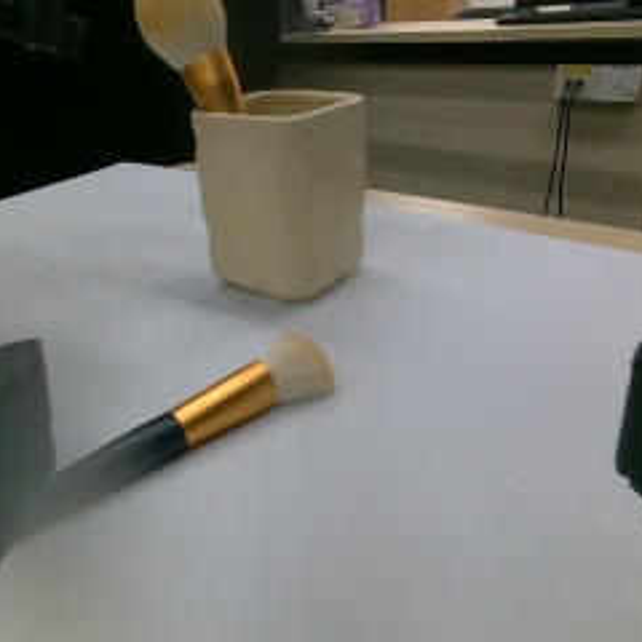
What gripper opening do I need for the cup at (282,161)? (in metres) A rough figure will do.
0.10 metres
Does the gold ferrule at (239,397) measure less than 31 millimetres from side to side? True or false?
true
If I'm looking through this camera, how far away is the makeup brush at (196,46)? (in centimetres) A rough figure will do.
31 centimetres
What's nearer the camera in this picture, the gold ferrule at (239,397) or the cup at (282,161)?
the gold ferrule
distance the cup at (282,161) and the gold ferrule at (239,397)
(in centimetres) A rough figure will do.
13 centimetres
